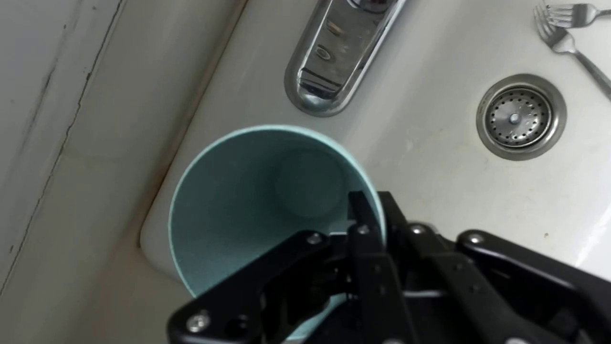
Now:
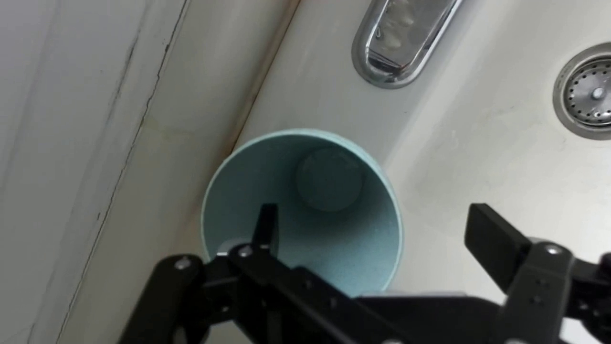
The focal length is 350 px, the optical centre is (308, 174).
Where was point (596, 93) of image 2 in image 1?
[513, 118]
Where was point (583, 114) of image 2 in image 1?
[503, 137]
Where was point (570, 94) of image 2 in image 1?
[491, 118]
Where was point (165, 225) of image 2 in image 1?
[92, 253]
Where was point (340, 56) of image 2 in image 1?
[273, 84]
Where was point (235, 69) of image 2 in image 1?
[166, 95]
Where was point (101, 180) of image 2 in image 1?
[15, 211]
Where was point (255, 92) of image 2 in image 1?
[190, 116]
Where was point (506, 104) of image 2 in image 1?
[436, 126]
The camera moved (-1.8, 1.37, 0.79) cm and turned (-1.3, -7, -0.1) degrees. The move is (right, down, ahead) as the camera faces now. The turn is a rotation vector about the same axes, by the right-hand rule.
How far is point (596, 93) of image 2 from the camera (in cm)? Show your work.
Same point in image 1: (513, 118)
Lens distortion: small
Corrected for the turn = (513, 118) rotated by (1.3, 7, 0.1) degrees = (576, 105)
Disparity in x = 576 - 596 = -20 px
Pixels from centre = 576 - 308 = 268 px
Depth = (focal length · move right - pixels from centre · move ahead) / disparity = (350 · (-1.8) - 268 · 0.79) / (-20) = (-630 - 211.72) / (-20) = -841.72 / (-20) = 42.1 cm
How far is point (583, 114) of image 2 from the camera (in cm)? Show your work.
Same point in image 1: (503, 137)
Lens distortion: small
Corrected for the turn = (503, 137) rotated by (1.3, 7, 0.1) degrees = (564, 126)
Disparity in x = 564 - 583 = -19 px
Pixels from centre = 564 - 308 = 256 px
Depth = (focal length · move right - pixels from centre · move ahead) / disparity = (350 · (-1.8) - 256 · 0.79) / (-19) = (-630 - 202.24) / (-19) = -832.24 / (-19) = 43.8 cm
